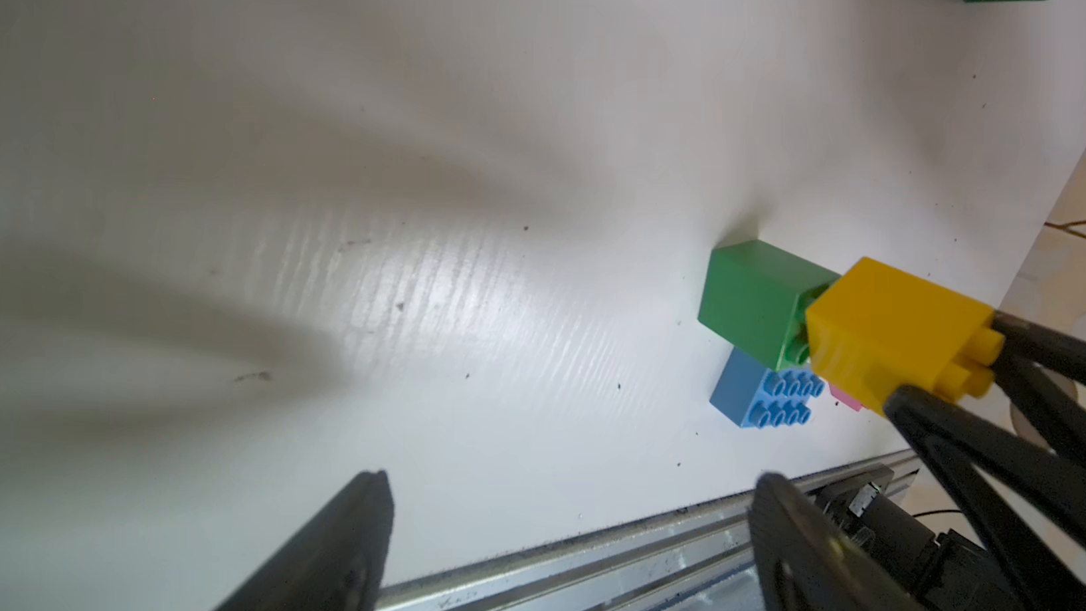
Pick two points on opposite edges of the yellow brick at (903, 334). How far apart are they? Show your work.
True size ≈ 4.4 cm
Edges: (874, 408), (926, 280)
Size in the image = sqrt((926 - 874)^2 + (408 - 280)^2) = 138 px
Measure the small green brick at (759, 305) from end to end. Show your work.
True size ≈ 4.1 cm
Edges: (742, 350), (781, 249)
Size in the image = sqrt((781 - 742)^2 + (350 - 249)^2) = 108 px
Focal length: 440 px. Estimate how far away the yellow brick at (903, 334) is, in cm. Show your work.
Depth = focal length * true size / size in the image = 440 * 4.4 / 138 = 14.0 cm
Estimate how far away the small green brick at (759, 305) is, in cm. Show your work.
Depth = focal length * true size / size in the image = 440 * 4.1 / 108 = 16.7 cm
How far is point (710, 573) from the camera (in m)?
0.29
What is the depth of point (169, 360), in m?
0.09
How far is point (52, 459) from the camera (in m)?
0.08
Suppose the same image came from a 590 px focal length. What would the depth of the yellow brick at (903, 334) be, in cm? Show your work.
Depth = focal length * true size / size in the image = 590 * 4.4 / 138 = 18.8 cm
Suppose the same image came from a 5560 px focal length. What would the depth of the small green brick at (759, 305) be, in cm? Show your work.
Depth = focal length * true size / size in the image = 5560 * 4.1 / 108 = 211.1 cm
